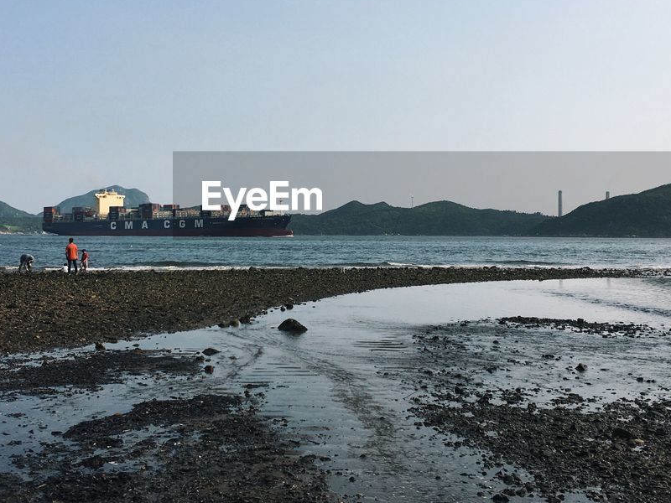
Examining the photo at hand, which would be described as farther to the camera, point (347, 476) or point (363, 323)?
point (363, 323)

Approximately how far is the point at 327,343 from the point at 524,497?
37.3 feet

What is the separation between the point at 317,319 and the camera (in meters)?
24.2

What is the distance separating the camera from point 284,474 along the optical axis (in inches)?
319

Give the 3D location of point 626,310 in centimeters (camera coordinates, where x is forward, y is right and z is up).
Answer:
(2986, 1341, -270)

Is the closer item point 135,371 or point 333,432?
point 333,432

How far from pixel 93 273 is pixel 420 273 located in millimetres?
24214

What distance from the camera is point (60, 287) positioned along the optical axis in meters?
32.4

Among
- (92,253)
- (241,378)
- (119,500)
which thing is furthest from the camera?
(92,253)

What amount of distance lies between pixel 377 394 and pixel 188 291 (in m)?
21.6

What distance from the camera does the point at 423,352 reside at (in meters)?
17.7

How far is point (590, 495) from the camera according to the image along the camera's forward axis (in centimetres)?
773

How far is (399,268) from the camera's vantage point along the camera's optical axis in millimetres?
56240

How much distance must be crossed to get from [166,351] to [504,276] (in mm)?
39187

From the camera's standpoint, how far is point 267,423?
10.4 meters

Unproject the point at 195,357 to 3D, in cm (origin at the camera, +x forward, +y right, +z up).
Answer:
(1598, -344, -259)

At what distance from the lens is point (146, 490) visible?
293 inches

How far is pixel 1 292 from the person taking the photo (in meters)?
29.2

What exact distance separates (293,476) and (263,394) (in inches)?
175

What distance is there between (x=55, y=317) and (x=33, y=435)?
1334 centimetres

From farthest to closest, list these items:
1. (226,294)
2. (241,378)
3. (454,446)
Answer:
(226,294) > (241,378) > (454,446)

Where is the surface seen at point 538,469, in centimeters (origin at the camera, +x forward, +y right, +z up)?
(862, 264, -282)
